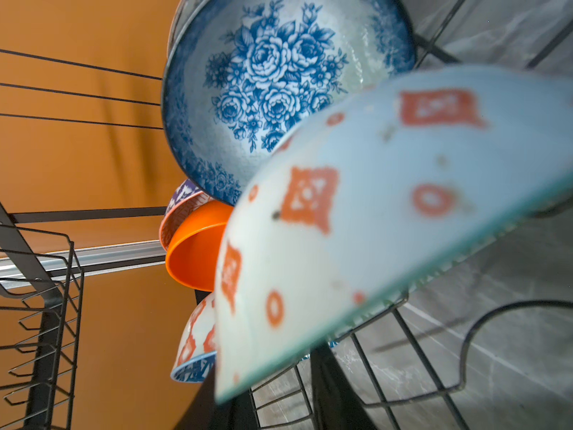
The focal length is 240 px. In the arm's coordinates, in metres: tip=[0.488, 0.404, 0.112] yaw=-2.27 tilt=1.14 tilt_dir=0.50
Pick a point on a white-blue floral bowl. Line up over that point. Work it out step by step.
White-blue floral bowl: pixel (274, 93)
Spot straight below the gripper: (418, 293)
Gap right in the picture ~ -0.064 m
Gap up in the picture ~ 0.110 m
Picture right, in the arm's axes = (cos(yaw), sin(yaw)) = (cos(-2.27), sin(-2.27)) = (-0.644, -0.765)
Picture up, in the arm's axes = (-sin(yaw), cos(yaw)) = (0.765, -0.644)
Move = gap right * picture right + gap up * picture up = -0.064 * (-0.644, -0.765) + 0.110 * (0.765, -0.644) = (0.125, -0.022) m
New position = tip + move = (0.488, 0.404) + (0.125, -0.022) = (0.613, 0.382) m
Distance to move = sqrt(0.125**2 + (-0.022)**2) = 0.127 m
Lined up already (within 0.02 m)? 0.127 >= 0.02, so no
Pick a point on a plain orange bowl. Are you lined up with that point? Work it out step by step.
Plain orange bowl: pixel (196, 253)
Spot straight below the gripper: (418, 293)
Gap right in the picture ~ -0.141 m
Gap up in the picture ~ -0.002 m
Picture right, in the arm's axes = (cos(yaw), sin(yaw)) = (cos(-2.27), sin(-2.27)) = (-0.644, -0.765)
Picture up, in the arm's axes = (-sin(yaw), cos(yaw)) = (0.765, -0.644)
Move = gap right * picture right + gap up * picture up = -0.141 * (-0.644, -0.765) + (-0.002) * (0.765, -0.644) = (0.089, 0.109) m
New position = tip + move = (0.488, 0.404) + (0.089, 0.109) = (0.577, 0.513) m
Distance to move = sqrt(0.089**2 + 0.109**2) = 0.141 m
Lined up (within 0.02 m)? 0.141 >= 0.02, so no
